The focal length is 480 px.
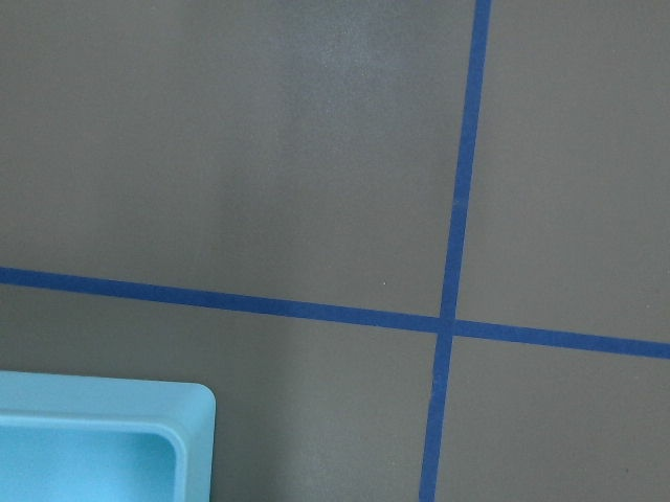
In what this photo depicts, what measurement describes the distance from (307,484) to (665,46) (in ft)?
1.19

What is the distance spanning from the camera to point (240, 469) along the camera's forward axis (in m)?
0.30

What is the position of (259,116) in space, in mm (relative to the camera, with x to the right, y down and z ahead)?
(-48, -83, 302)

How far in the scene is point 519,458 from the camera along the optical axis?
0.30 metres

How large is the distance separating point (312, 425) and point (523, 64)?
265 millimetres

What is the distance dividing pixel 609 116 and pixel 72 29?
34.3 centimetres

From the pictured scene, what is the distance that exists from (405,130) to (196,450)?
0.22m

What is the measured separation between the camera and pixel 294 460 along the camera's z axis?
299mm

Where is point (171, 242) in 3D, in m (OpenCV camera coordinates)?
(-0.101, -0.004, 0.298)

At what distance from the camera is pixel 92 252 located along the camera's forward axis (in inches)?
11.65

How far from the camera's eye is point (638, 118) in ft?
1.02

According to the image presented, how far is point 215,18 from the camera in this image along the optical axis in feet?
0.99

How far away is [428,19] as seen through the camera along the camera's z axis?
12.09 inches

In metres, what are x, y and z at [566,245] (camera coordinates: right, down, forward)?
(0.148, -0.003, 0.308)

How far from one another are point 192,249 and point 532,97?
0.24 metres

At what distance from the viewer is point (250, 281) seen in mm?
300

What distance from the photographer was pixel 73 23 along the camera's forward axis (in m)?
0.30

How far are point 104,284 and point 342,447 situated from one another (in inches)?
7.01
